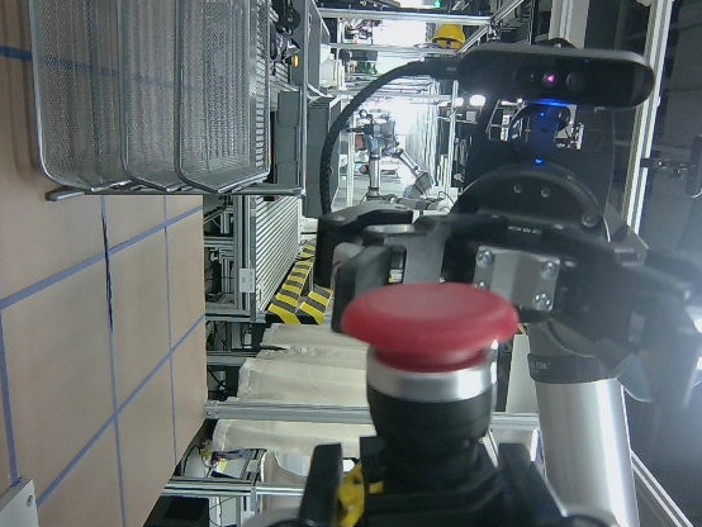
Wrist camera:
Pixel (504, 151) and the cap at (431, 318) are 6.9 inches apart.
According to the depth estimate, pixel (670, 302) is 7.3 inches from the camera.
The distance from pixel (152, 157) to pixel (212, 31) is 7.0 inches.
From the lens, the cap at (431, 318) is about 4.7 inches away.
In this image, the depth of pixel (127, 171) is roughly 25.6 inches.
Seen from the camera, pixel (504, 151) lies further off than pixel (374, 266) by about 3.0 inches.
